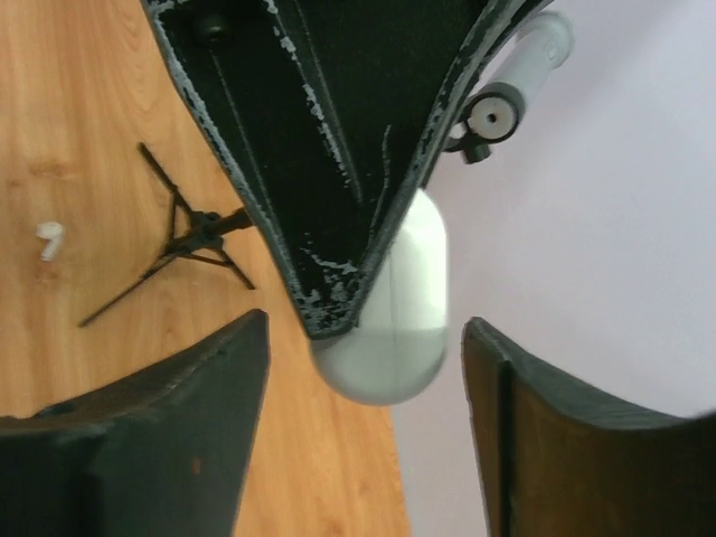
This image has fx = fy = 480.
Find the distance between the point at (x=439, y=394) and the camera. 66.5 centimeters
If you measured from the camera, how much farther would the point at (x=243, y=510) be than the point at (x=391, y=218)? 38.3 centimeters
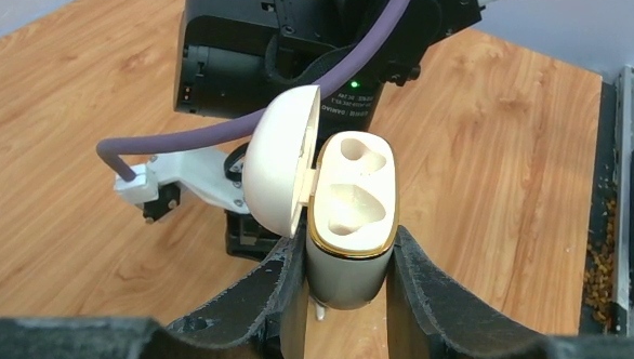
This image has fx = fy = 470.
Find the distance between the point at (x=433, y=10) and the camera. 21.4 centimeters
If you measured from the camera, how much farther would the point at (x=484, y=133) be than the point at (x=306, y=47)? 31.9 centimeters
